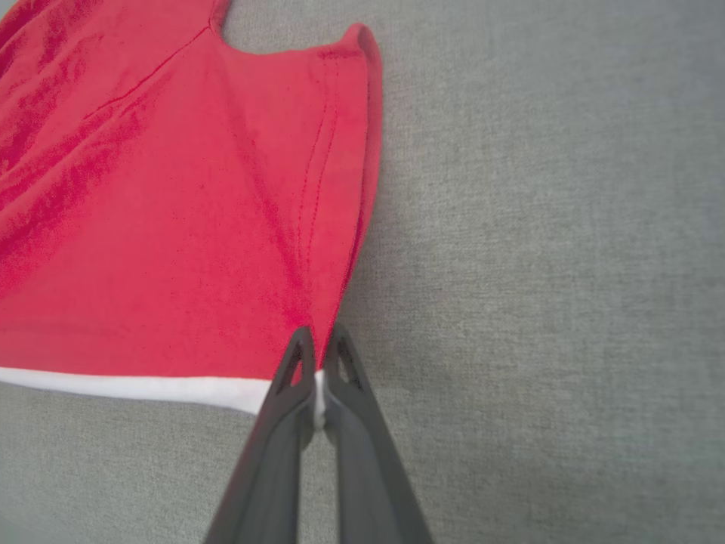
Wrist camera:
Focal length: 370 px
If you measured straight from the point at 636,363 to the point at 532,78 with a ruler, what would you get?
Somewhere around 10.0 centimeters.
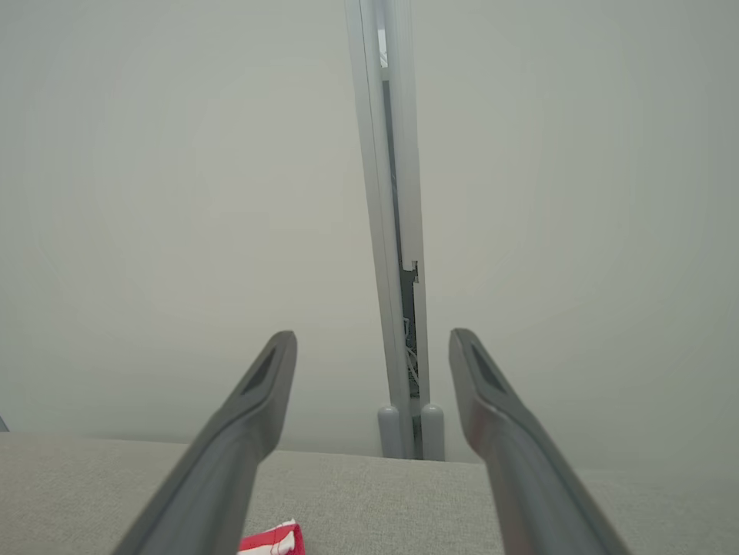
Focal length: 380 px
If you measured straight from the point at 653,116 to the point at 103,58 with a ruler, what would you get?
Somewhere around 71.5 centimeters.
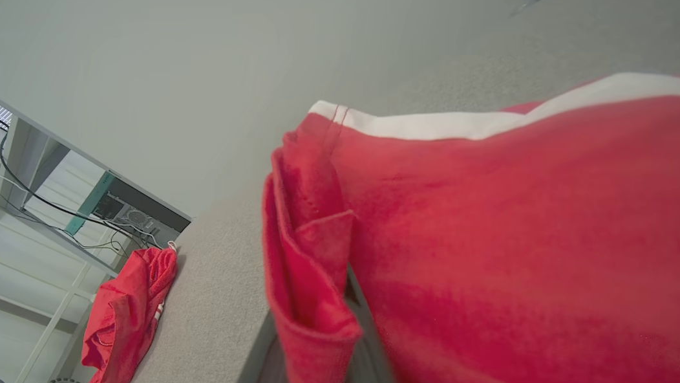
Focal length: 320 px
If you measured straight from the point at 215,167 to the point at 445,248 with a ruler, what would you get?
Somewhere around 73.1 centimeters.
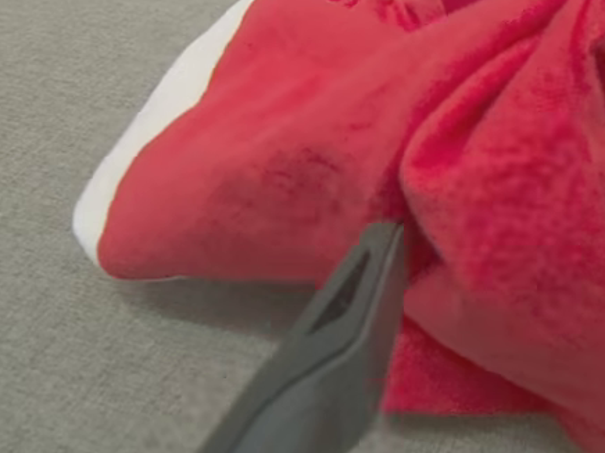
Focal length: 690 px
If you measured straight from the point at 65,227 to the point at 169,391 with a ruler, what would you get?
Somewhere around 7.3 centimeters.
